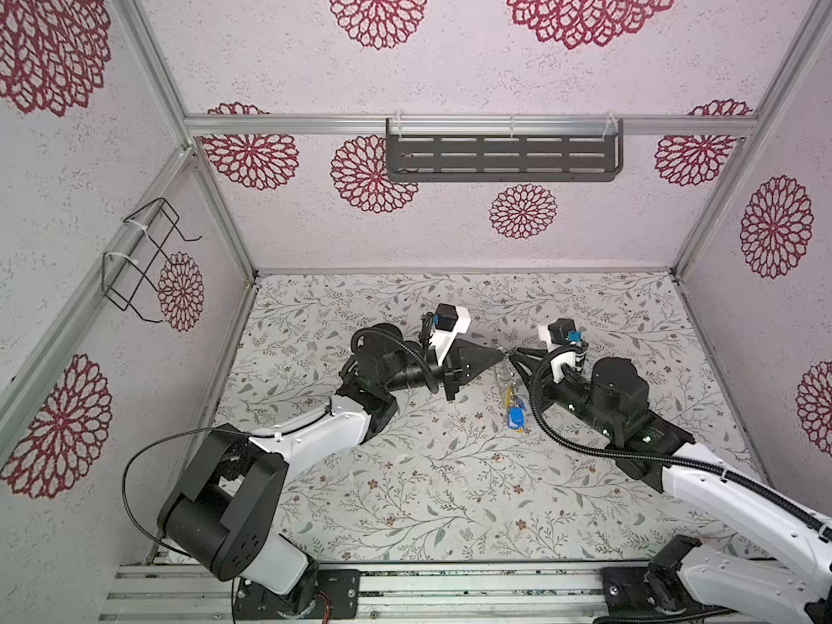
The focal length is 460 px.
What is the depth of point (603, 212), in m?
1.15
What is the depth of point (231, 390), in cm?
101.1
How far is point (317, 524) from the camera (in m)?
0.83
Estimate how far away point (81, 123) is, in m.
0.70
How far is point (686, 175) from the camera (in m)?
1.06
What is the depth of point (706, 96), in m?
0.93
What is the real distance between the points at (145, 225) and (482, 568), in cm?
83.8
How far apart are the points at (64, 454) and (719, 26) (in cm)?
129.4
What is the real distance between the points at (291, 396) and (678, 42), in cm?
104.5
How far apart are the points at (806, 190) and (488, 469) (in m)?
0.81
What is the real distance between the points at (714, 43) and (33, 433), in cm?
127.8
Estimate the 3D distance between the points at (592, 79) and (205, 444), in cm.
91.1
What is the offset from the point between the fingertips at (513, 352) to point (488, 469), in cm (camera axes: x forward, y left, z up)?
12.8, 3.1, -23.9
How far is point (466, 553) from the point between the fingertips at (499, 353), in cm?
36.4
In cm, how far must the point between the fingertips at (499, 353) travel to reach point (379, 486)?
36.7
